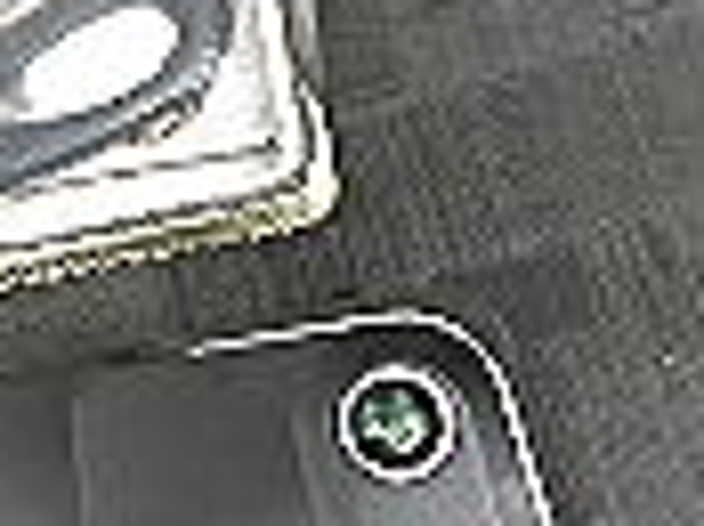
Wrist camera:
Taking depth into account, what's the distance between the spot at pixel 246,408 and the spot at pixel 327,457?
Answer:
The distance of the spot at pixel 246,408 from the spot at pixel 327,457 is about 4.8 cm.
Depth reading at the floor @ 610,182?
Answer:
Seen from the camera, the floor @ 610,182 lies at a depth of 63.4 cm.
Taking 57 cm as the threshold, is the spot at pixel 230,441 beyond it from the camera?
Answer:
no
Please report the distance between the lens and the spot at pixel 28,481.
Answer:
The spot at pixel 28,481 lies at roughly 40.8 cm from the camera.
